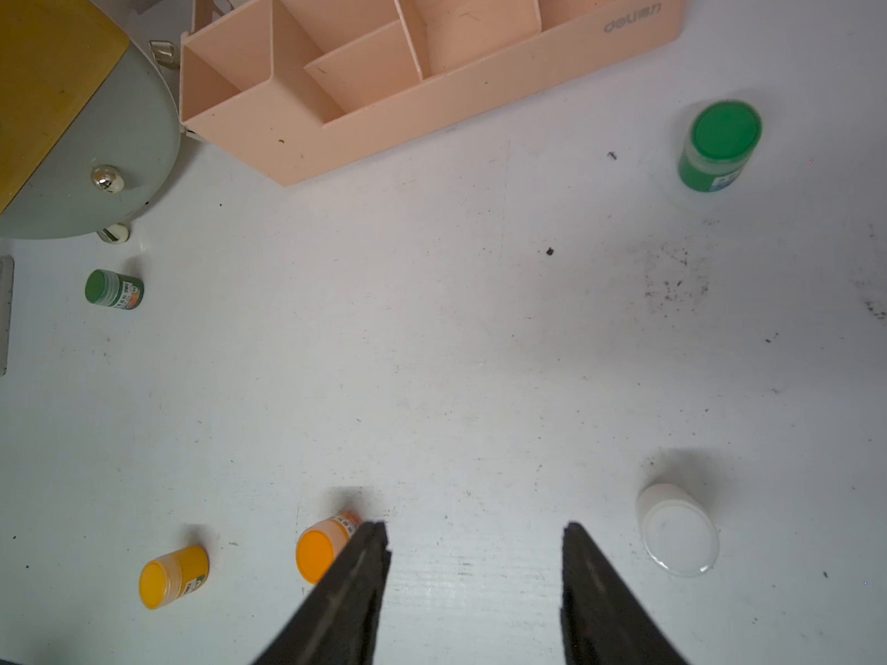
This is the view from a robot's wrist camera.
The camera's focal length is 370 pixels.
Right now, the orange paint can at (315, 552) is 19.5cm from the gripper tips.
